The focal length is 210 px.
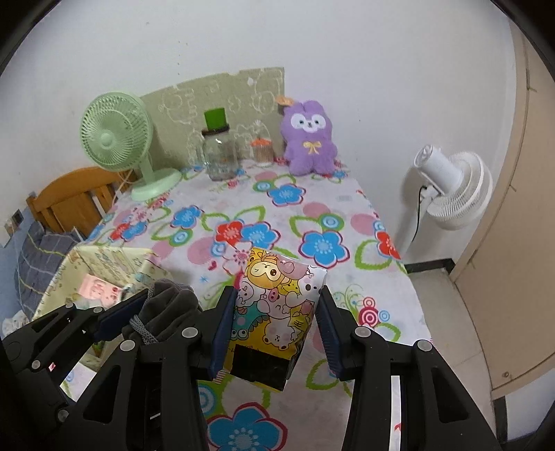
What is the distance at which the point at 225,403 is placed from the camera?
17.3cm

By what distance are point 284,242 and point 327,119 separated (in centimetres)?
37.6

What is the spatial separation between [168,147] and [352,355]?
0.732 metres

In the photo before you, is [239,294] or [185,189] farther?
[185,189]

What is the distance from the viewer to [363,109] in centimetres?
52.4

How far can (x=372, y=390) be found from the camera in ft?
0.151

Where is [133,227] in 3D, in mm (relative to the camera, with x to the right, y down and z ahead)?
(-335, -25, 422)

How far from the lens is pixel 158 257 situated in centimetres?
21.8

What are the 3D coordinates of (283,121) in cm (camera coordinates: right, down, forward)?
(2.2, -30.9, 51.0)

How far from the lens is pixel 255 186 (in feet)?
1.623

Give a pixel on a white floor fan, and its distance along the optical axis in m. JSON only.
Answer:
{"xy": [447, 184], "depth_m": 0.473}

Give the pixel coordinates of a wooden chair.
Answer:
[76, 194]

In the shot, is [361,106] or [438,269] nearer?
[361,106]

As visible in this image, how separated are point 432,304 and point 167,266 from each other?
49.69 inches

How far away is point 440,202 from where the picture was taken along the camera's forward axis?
1.719 feet

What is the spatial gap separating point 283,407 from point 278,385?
4.84 inches

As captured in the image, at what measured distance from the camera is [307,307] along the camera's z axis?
0.103 meters

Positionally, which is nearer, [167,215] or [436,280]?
[167,215]

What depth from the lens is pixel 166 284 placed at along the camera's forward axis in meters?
0.126
